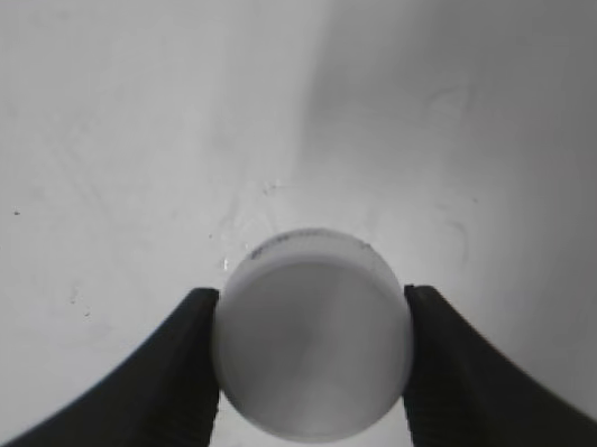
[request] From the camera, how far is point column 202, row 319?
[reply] 0.102m.
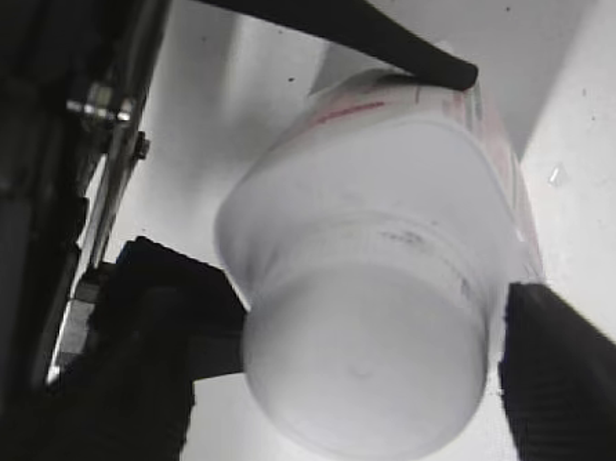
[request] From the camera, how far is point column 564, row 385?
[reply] 0.092m.
